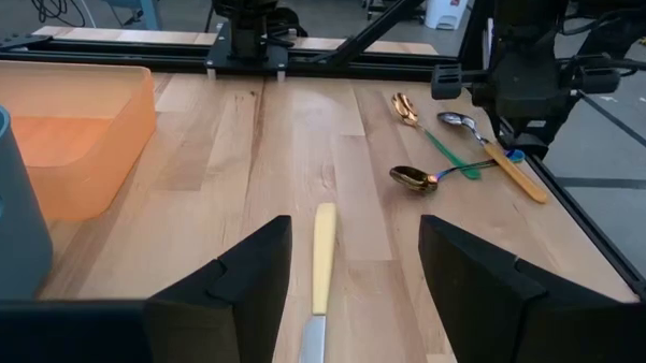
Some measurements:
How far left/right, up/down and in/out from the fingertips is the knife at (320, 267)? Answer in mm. 14 mm to the left, 111 mm down and 139 mm forward
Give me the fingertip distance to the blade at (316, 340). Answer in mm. roughly 163 mm
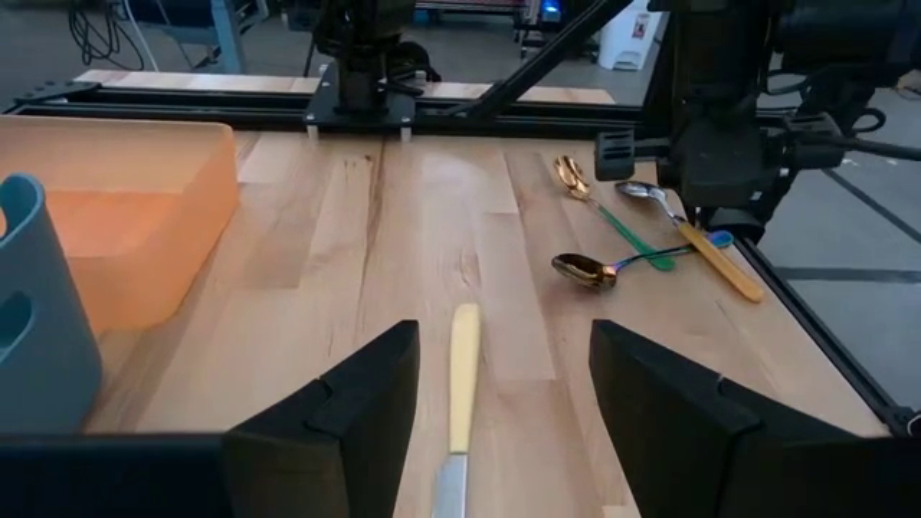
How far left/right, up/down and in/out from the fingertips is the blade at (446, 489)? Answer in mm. 20 mm to the left, 136 mm down and 88 mm forward
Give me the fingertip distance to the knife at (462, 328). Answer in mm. roughly 205 mm
